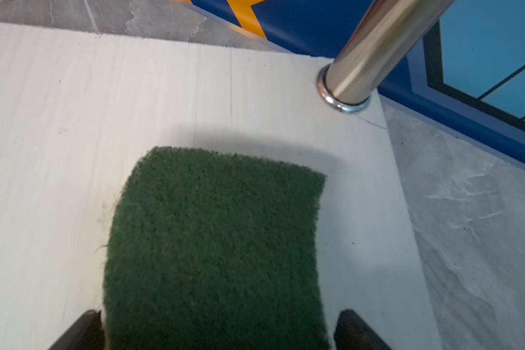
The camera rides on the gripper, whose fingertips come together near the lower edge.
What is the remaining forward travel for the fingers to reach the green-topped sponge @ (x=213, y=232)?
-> 1.1 centimetres
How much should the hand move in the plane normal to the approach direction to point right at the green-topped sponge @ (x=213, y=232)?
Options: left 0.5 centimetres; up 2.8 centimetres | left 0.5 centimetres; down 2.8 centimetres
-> left 0.5 centimetres; up 2.8 centimetres
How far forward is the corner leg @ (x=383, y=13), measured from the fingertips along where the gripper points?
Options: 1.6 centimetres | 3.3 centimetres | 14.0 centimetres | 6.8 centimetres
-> 6.8 centimetres
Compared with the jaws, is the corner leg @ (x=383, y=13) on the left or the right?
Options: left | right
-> right
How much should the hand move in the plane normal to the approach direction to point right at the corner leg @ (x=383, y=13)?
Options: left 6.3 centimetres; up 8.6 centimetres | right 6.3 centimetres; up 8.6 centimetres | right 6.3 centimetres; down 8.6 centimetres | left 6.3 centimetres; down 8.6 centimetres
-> right 6.3 centimetres; up 8.6 centimetres
